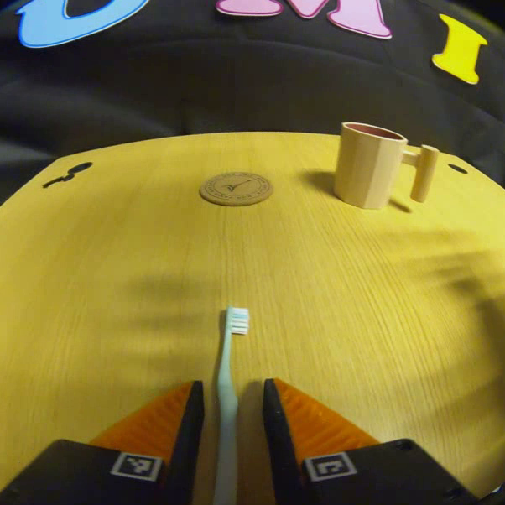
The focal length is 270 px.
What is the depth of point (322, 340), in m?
0.165
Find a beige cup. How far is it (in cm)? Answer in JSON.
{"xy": [369, 166], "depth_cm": 23.7}
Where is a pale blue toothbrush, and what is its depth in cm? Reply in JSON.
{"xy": [226, 403], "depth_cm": 13.2}
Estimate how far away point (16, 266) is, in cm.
23.1
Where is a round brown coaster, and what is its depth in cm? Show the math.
Location: (236, 189)
Endpoints: (199, 189), (273, 189)
Size in the image = 273 − 199 = 74 px
True size ≈ 9.2 cm
Depth = focal length × true size ÷ size in the image = 270 × 9.2 ÷ 74 = 33.6 cm
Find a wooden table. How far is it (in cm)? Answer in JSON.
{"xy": [50, 302], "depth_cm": 19.6}
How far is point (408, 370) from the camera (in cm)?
14.2
